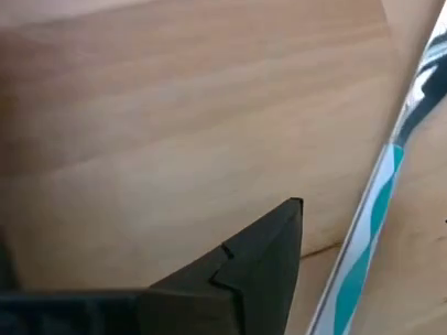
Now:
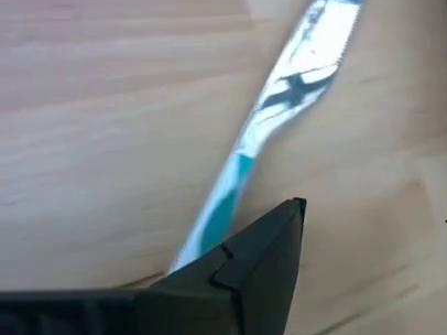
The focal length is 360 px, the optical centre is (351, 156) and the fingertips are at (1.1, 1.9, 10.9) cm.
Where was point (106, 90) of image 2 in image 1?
[285, 99]
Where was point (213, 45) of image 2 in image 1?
[361, 52]
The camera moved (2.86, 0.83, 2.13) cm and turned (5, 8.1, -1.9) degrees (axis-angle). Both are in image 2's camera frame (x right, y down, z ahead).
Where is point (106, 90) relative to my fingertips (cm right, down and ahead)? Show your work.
In image 1: (285, 99)
Lens distortion: small
Corrected for the turn = (285, 99) rotated by (-5, -8.1, 1.9) degrees = (233, 126)
Disparity in x = 233 - 106 = 127 px
Pixels from centre = 233 - 351 = -118 px
Depth = (focal length × move right - pixels from centre × move ahead) / disparity = (360 × 2.86 - (-118) × 2.13) / 127 = (1029.6 - (-251.34)) / 127 = 1280.94 / 127 = 10.1 cm
Right of the camera = (x - centre x) × depth / focal length = (106 - 351) × 10.1 / 360 = -6.9 cm
Down from the camera = (y - centre y) × depth / focal length = (90 - 156) × 10.1 / 360 = -1.9 cm
Offset = (right, down, depth) - fingertips = (-6.9, -1.9, 10.1) - (1.1, 1.9, 10.9) = (-8.0, -3.8, -0.8) cm
Between the fingers? no
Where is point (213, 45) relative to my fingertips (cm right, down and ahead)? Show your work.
In image 1: (361, 52)
Lens distortion: small
Corrected for the turn = (361, 52) rotated by (-5, -8.1, 1.9) degrees = (313, 84)
Disparity in x = 313 - 213 = 100 px
Pixels from centre = 313 - 351 = -38 px
Depth = (focal length × move right - pixels from centre × move ahead) / disparity = (360 × 2.86 - (-38) × 2.13) / 100 = (1029.6 - (-80.94)) / 100 = 1110.54 / 100 = 11.1 cm
Right of the camera = (x - centre x) × depth / focal length = (213 - 351) × 11.1 / 360 = -4.3 cm
Down from the camera = (y - centre y) × depth / focal length = (45 - 156) × 11.1 / 360 = -3.4 cm
Offset = (right, down, depth) - fingertips = (-4.3, -3.4, 11.1) - (1.1, 1.9, 10.9) = (-5.4, -5.3, 0.2) cm
Between the fingers? no
